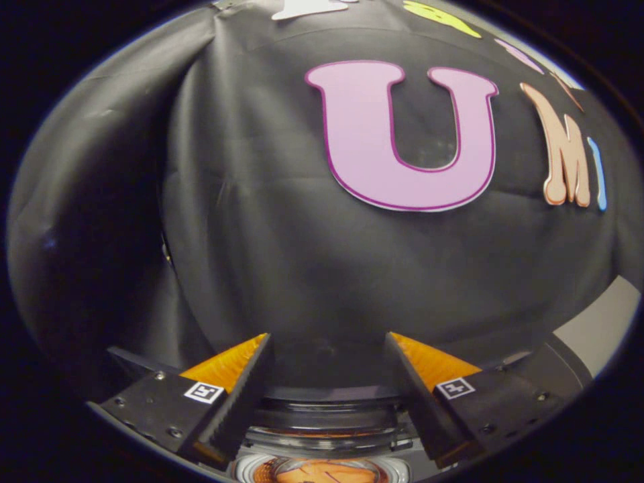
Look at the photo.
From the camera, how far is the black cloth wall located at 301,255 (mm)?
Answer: 356 millimeters
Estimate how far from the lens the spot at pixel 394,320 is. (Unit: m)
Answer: 0.365 meters
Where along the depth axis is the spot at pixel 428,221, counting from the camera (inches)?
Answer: 12.5 inches
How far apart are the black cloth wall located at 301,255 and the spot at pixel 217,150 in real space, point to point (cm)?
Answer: 24.3 centimeters
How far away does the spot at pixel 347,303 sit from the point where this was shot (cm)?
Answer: 36.8 centimeters
